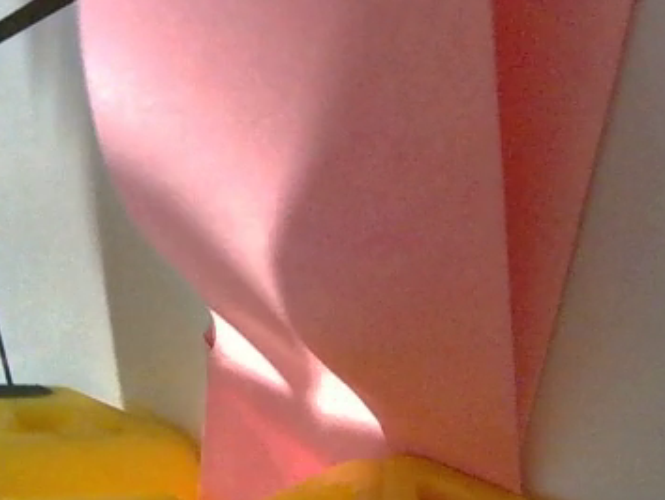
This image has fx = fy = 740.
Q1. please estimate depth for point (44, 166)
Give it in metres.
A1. Maybe 0.147m.

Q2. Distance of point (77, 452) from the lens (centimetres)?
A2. Somewhere near 12.3cm.

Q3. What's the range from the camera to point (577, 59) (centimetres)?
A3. It's about 6.4cm away.

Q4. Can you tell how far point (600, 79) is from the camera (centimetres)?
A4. Close to 6.3cm.

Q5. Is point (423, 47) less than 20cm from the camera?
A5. yes

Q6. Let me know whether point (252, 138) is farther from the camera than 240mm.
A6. no

